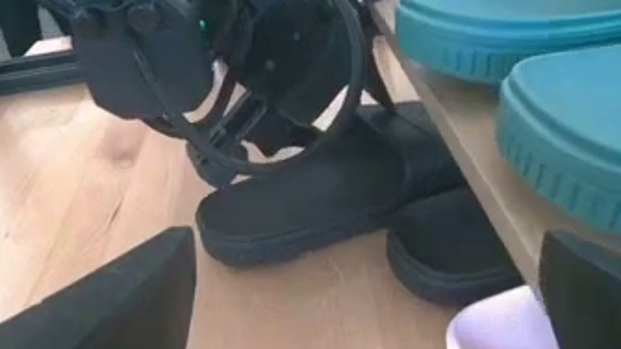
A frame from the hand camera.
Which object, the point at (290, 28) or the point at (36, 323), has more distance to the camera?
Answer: The point at (290, 28).
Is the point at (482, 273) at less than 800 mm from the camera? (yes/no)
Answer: Yes.
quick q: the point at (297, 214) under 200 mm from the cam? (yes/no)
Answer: No.
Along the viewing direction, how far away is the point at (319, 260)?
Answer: 403 mm.
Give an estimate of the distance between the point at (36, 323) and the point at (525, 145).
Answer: 147 mm.
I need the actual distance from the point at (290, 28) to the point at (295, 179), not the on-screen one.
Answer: 137 mm.
